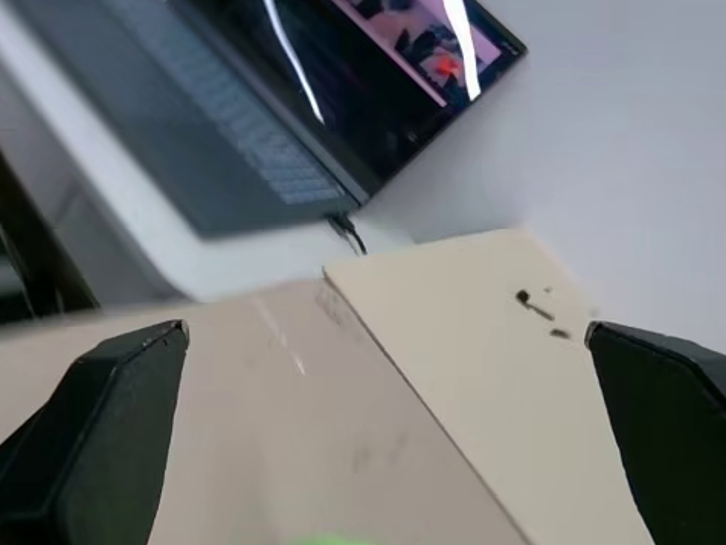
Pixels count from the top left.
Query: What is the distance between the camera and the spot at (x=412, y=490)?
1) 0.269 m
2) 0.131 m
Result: 1)
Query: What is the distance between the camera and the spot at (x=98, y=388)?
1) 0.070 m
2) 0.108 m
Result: 1)
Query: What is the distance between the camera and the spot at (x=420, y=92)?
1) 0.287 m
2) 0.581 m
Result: 2)
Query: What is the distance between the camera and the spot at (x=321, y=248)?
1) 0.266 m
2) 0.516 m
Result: 2)
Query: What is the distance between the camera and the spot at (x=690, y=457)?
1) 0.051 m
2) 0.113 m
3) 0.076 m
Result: 3)
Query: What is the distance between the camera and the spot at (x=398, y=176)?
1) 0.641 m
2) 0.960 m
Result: 1)
